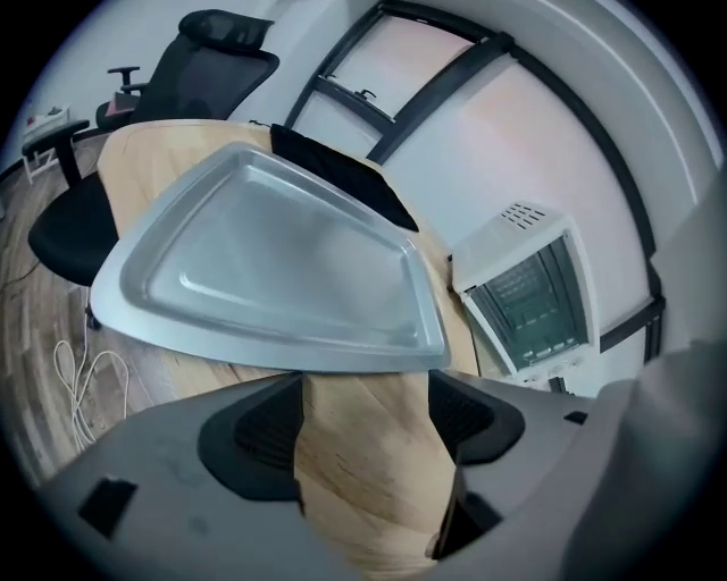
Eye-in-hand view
What distance is the surface at (404,318) from the camera at? -> 206 millimeters.
Is the surface at (299,191) farther from the camera than the surface at (327,238)? True or false? -> True.
How far does the camera sit from the tray @ (273,266)? Answer can't see it if you can't see it. -> 132 millimeters.
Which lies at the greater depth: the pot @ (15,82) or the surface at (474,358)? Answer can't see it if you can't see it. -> can't see it
